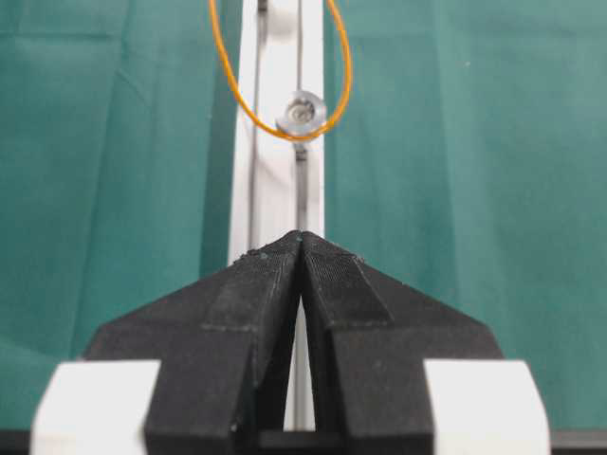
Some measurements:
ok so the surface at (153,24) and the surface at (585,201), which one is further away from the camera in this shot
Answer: The surface at (153,24).
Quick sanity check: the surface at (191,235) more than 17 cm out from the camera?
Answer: Yes.
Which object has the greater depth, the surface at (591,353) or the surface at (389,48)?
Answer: The surface at (389,48).
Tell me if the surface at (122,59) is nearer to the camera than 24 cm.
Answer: No.
